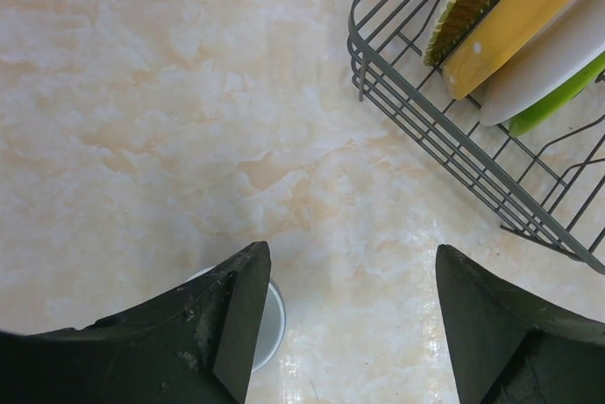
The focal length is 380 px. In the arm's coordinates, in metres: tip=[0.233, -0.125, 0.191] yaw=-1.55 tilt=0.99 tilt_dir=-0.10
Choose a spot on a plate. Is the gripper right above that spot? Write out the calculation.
Plate: pixel (600, 17)
Going straight down, the gripper lands at: (311, 250)
Error right in the image ≈ 0.128 m
Error up in the image ≈ 0.117 m
Image right, in the arm's axes = (cos(yaw), sin(yaw)) = (cos(-1.55), sin(-1.55)) = (0.021, -1.000)
Image up, in the arm's axes = (-sin(yaw), cos(yaw)) = (1.000, 0.021)
Move = error right · image right + error up · image up = 0.128 · (0.021, -1.000) + 0.117 · (1.000, 0.021) = (0.120, -0.126) m
Target = tip + move = (0.233, -0.125) + (0.120, -0.126) = (0.353, -0.251) m
Distance to move = √(0.120² + (-0.126)²) = 0.174 m
Lined up (within 0.02 m)? 0.174 ≥ 0.02, so no
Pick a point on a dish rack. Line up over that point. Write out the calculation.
Dish rack: pixel (533, 169)
Going straight down, the gripper lands at: (311, 250)
Error right in the image ≈ 0.211 m
Error up in the image ≈ 0.076 m
Image right, in the arm's axes = (cos(yaw), sin(yaw)) = (cos(-1.55), sin(-1.55)) = (0.021, -1.000)
Image up, in the arm's axes = (-sin(yaw), cos(yaw)) = (1.000, 0.021)
Move = error right · image right + error up · image up = 0.211 · (0.021, -1.000) + 0.076 · (1.000, 0.021) = (0.080, -0.209) m
Target = tip + move = (0.233, -0.125) + (0.080, -0.209) = (0.313, -0.334) m
Distance to move = √(0.080² + (-0.209)²) = 0.224 m
Lined up before the move (within 0.02 m)? 0.224 ≥ 0.02, so no
